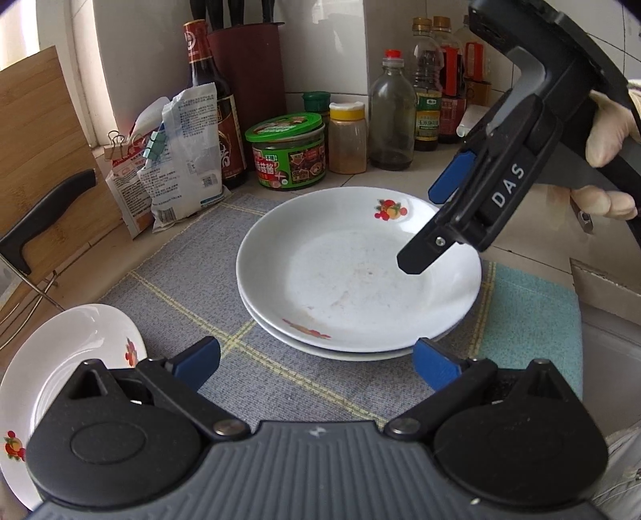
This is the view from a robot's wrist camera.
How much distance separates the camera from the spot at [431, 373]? Around 11 centimetres.
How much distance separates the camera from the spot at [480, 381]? Around 8 centimetres.
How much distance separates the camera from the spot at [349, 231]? Around 27 centimetres.
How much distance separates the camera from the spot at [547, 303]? Around 20 centimetres.
